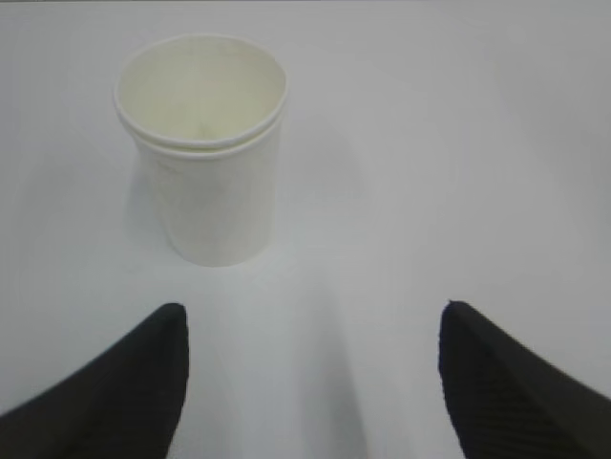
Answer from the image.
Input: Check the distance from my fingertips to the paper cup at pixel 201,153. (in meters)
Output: 0.081
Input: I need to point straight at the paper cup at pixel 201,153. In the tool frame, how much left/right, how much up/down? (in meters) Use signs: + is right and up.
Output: -0.040, 0.033
